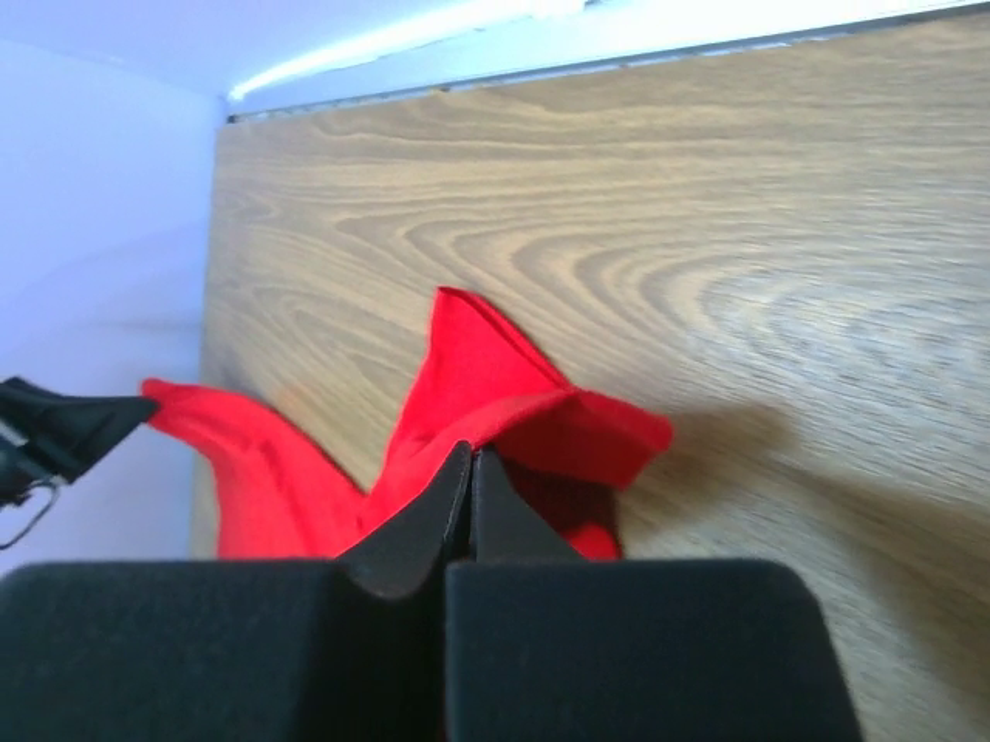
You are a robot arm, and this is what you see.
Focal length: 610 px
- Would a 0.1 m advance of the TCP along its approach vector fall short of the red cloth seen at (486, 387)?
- no
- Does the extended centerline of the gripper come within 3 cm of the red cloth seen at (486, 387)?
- no
